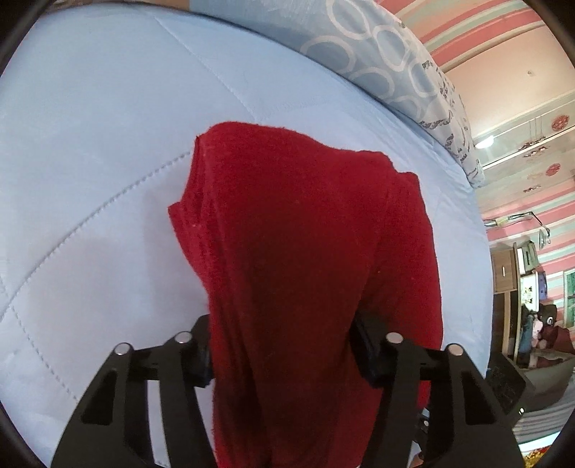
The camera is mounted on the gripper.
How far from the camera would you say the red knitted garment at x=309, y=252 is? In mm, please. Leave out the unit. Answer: 94
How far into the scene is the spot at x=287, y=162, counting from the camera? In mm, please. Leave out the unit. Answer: 104
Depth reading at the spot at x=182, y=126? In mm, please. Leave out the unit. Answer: 142
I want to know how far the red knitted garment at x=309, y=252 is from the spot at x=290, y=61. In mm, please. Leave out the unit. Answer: 287
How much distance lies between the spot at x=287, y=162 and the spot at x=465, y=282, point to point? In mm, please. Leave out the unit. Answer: 558
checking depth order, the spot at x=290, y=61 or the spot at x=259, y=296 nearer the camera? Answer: spot at x=259, y=296
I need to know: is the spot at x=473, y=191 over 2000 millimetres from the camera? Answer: no
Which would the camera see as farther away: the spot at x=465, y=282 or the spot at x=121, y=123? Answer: spot at x=465, y=282
